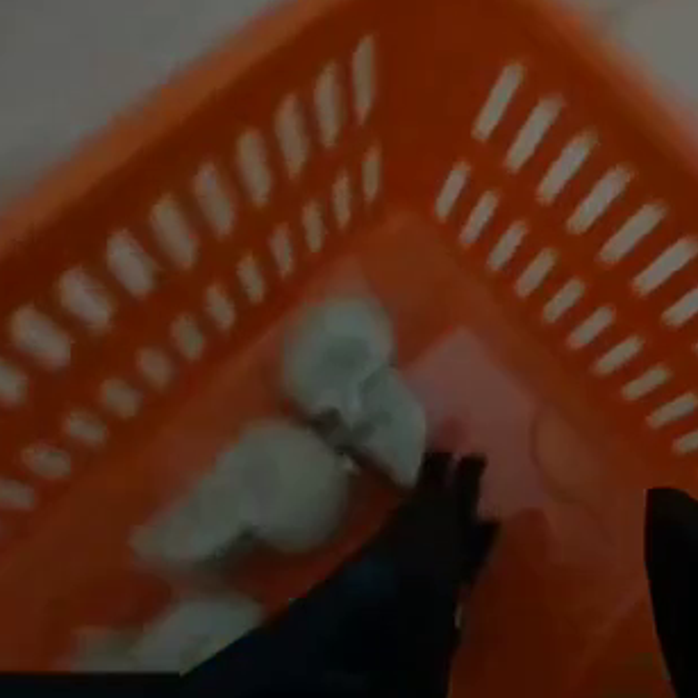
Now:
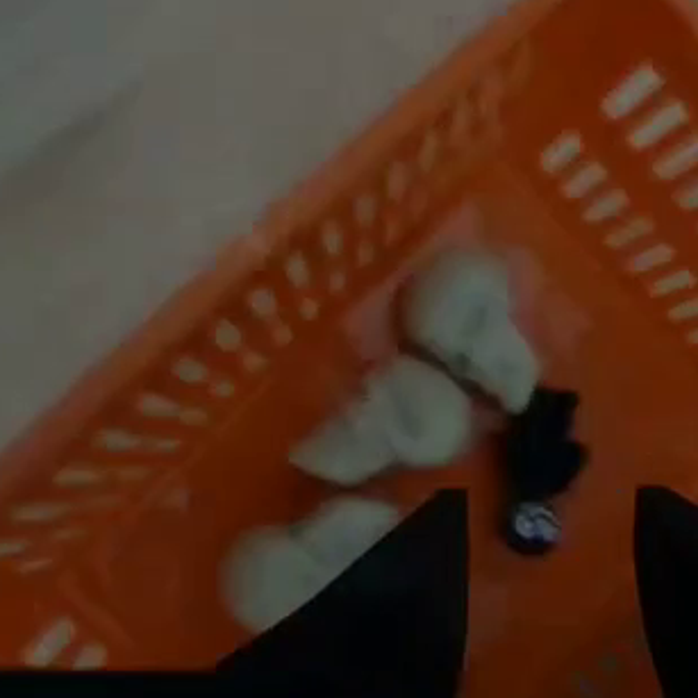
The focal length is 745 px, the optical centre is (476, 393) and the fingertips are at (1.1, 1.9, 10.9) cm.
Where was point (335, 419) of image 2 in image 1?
[185, 498]
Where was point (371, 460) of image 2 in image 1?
[229, 544]
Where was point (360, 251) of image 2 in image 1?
[212, 300]
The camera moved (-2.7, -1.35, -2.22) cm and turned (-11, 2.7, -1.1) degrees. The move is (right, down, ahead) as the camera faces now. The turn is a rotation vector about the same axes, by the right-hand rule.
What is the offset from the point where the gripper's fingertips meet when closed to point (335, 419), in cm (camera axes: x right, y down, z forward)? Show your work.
Match in image 1: (185, 498)
Lens distortion: small
With the camera's turn undone = (185, 498) rotated by (11, -2.7, 1.1) degrees = (146, 349)
Disparity in x = 146 - 335 = -189 px
Pixels from centre = 146 - 476 = -330 px
Depth = (focal length * move right - pixels from centre * move ahead) / disparity = (745 * (-2.7) - (-330) * (-2.22)) / (-189) = (-2011.5 - 732.6) / (-189) = -2744.1 / (-189) = 14.5 cm
Right of the camera = (x - centre x) * depth / focal length = (335 - 476) * 14.5 / 745 = -2.7 cm
Down from the camera = (y - centre y) * depth / focal length = (419 - 393) * 14.5 / 745 = 0.5 cm
From the fingertips = (right, down, depth) - fingertips = (-2.7, 0.5, 14.5) - (1.1, 1.9, 10.9) = (-3.8, -1.4, 3.6) cm
Would closing now pinch that exact spot? no
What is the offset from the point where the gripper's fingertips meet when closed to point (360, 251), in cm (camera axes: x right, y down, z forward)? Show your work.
Match in image 1: (212, 300)
Lens distortion: small
With the camera's turn undone = (212, 300) rotated by (11, -2.7, 1.1) degrees = (162, 140)
Disparity in x = 162 - 360 = -198 px
Pixels from centre = 162 - 476 = -314 px
Depth = (focal length * move right - pixels from centre * move ahead) / disparity = (745 * (-2.7) - (-314) * (-2.22)) / (-198) = (-2011.5 - 697.08) / (-198) = -2708.58 / (-198) = 13.7 cm
Right of the camera = (x - centre x) * depth / focal length = (360 - 476) * 13.7 / 745 = -2.1 cm
Down from the camera = (y - centre y) * depth / focal length = (251 - 393) * 13.7 / 745 = -2.6 cm
From the fingertips = (right, down, depth) - fingertips = (-2.1, -2.6, 13.7) - (1.1, 1.9, 10.9) = (-3.2, -4.5, 2.8) cm
Would closing now pinch that exact spot? no
